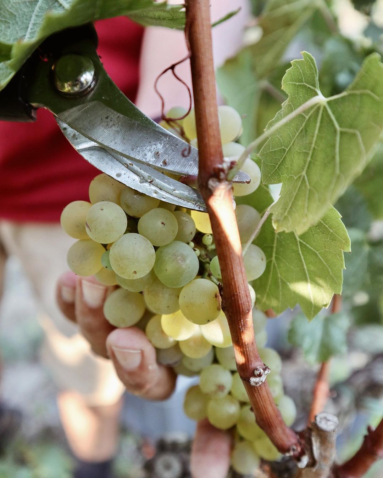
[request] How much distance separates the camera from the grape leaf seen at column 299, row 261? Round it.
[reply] 9 inches
